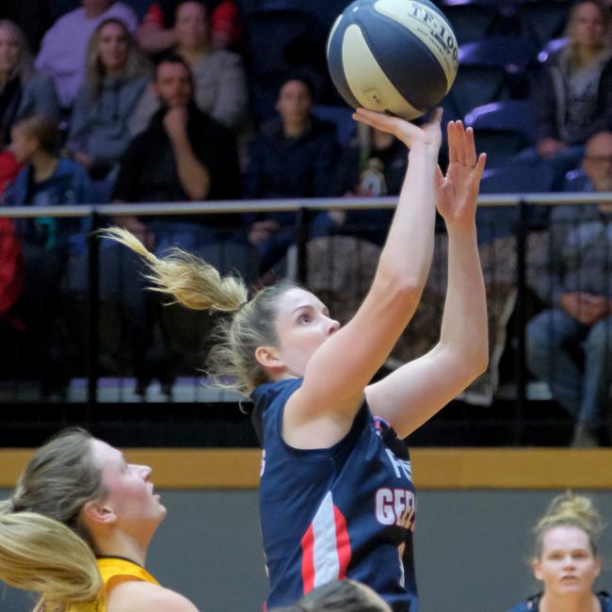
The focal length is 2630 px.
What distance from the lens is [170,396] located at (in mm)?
12117

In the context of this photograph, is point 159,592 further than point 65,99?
No

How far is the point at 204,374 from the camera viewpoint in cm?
1220

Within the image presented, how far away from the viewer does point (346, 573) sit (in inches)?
188

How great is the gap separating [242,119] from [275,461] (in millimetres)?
9104

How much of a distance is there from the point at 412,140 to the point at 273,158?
27.2ft

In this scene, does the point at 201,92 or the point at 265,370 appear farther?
the point at 201,92

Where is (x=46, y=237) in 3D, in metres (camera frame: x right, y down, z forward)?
(-1.25, -0.33, 12.68)

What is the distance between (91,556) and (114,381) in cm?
786

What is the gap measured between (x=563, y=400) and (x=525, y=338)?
0.31 metres

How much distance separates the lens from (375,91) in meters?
5.37

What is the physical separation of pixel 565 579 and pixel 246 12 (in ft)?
23.5

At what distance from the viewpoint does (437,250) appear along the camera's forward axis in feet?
38.7

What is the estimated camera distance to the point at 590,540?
8.82m

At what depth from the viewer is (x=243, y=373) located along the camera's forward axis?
558 cm

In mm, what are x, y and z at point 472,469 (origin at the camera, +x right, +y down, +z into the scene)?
(698, 686, 11055)

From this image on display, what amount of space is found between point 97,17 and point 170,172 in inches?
76.2

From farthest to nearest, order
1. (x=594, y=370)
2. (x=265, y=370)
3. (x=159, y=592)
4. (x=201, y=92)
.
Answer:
(x=201, y=92), (x=594, y=370), (x=265, y=370), (x=159, y=592)

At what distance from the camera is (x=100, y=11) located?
14844 millimetres

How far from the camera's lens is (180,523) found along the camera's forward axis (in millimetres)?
11477

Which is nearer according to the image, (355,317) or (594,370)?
(355,317)

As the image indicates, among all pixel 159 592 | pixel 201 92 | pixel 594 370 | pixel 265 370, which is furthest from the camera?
pixel 201 92

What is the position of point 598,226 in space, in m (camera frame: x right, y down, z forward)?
(1.29, -0.35, 11.65)
